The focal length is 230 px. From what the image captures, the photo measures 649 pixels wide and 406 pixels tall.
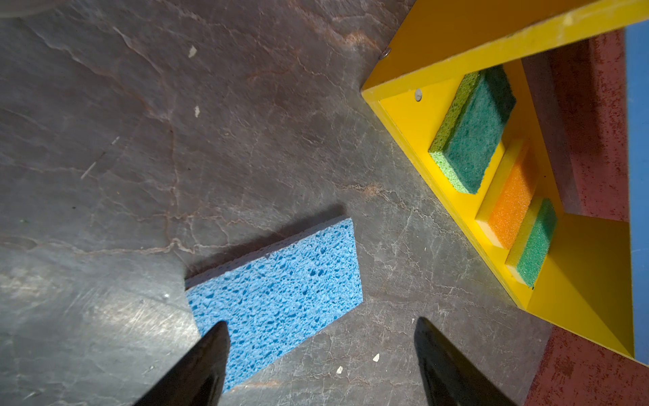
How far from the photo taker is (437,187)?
239 mm

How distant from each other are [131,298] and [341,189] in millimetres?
149

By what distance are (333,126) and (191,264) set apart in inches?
5.18

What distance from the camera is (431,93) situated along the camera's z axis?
208 millimetres

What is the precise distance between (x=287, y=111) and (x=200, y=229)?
0.091 meters

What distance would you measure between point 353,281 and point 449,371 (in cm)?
12.3

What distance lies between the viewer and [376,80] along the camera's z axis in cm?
17.3

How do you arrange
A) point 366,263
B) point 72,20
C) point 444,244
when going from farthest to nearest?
point 444,244 → point 366,263 → point 72,20

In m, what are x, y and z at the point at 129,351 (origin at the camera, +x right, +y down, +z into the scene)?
(-0.109, 0.079, 0.129)

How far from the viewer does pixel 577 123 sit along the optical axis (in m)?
0.427

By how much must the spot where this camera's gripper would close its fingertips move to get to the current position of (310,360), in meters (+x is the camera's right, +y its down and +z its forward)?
(-0.009, 0.077, 0.104)

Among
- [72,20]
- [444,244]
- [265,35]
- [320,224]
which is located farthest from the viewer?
[444,244]

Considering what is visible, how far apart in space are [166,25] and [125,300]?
0.456ft

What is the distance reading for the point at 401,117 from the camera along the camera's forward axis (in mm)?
195

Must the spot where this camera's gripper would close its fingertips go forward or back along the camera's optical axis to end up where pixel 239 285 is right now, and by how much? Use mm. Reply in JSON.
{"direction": "forward", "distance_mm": 51}

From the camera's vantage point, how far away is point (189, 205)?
0.135 meters

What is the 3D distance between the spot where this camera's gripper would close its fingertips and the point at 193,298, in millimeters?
84

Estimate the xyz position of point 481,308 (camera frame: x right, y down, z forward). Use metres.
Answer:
(0.246, 0.154, 0.353)

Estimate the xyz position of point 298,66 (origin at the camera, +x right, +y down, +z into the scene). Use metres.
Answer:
(-0.016, -0.086, 0.156)

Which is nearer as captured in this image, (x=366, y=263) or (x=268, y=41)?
(x=268, y=41)

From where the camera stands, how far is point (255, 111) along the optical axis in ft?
0.481

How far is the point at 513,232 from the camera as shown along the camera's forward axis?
29.6cm

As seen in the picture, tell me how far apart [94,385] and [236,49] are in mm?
192

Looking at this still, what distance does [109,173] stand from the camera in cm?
11.5

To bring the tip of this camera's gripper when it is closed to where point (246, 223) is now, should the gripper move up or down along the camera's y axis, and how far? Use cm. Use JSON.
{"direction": "up", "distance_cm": 3.7}

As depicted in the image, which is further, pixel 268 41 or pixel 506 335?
pixel 506 335

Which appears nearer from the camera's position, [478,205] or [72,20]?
[72,20]
